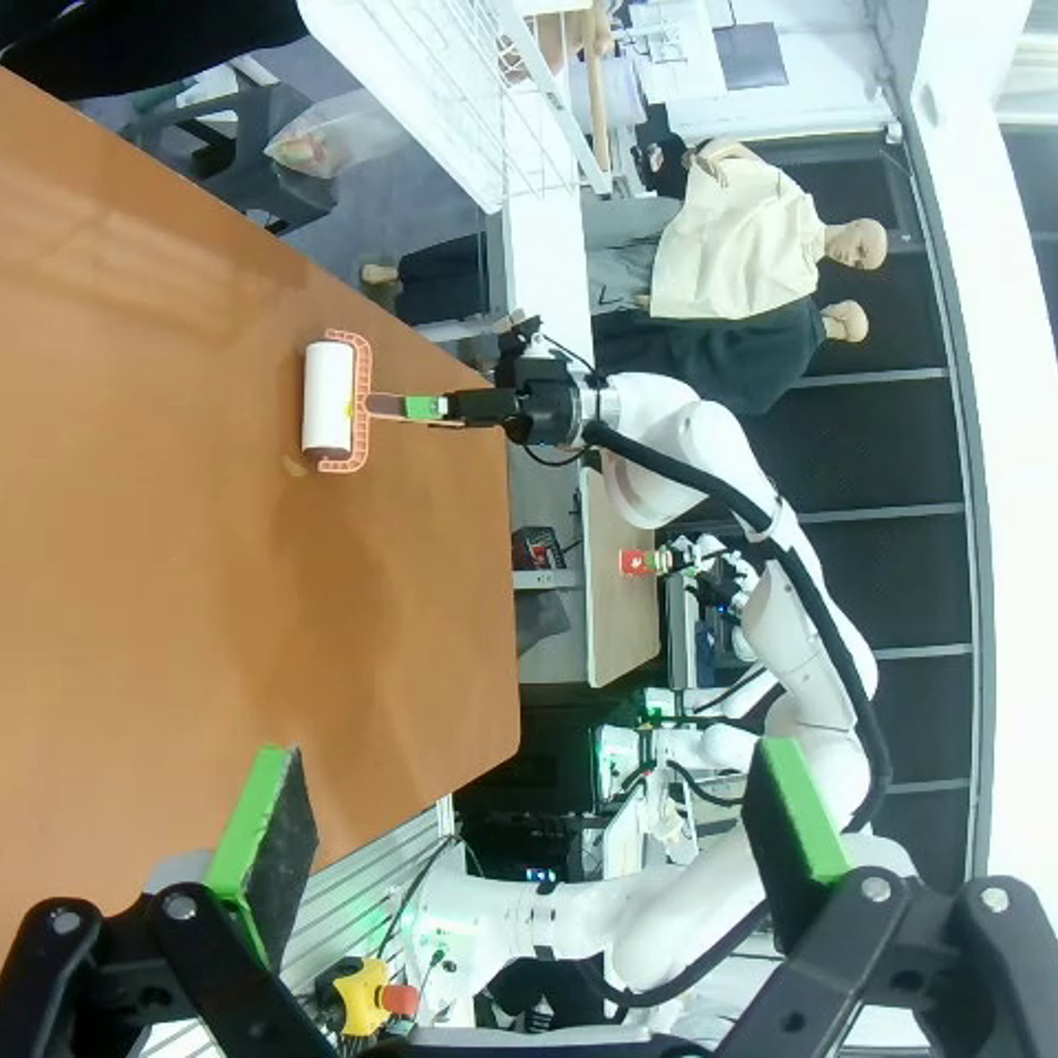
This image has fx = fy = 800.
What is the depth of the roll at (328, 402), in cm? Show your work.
True span ≈ 10.9 cm
Endpoints: (328, 342), (328, 459)
Span in pixels = 459 - 342 = 117 px
Distance from the camera = focal length · true span / span in pixels = 800 · 10.9 / 117 = 74.5 cm
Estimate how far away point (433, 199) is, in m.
2.787
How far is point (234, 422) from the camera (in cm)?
61.0
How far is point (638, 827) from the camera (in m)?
2.299
